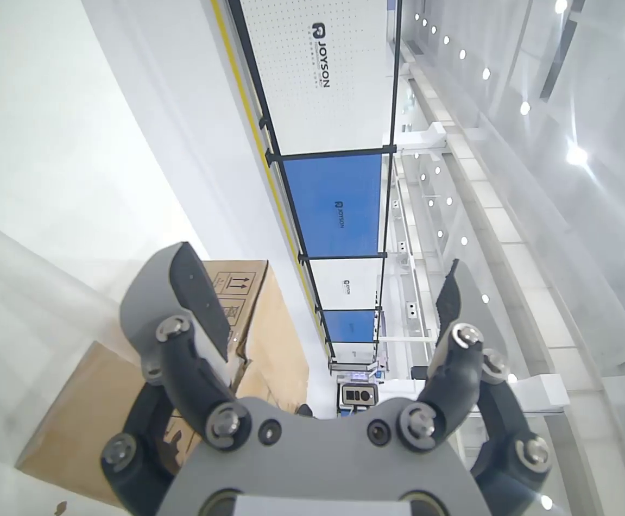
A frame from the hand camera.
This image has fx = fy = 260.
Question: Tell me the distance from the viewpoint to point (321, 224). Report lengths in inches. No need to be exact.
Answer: approximately 119in

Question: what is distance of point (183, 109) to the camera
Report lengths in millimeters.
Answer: approximately 1282mm

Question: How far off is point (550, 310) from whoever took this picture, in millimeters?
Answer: approximately 5481mm

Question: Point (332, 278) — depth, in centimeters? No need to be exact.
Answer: approximately 378cm

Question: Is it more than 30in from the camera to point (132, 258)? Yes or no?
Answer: no

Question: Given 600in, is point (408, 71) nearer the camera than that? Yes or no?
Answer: yes

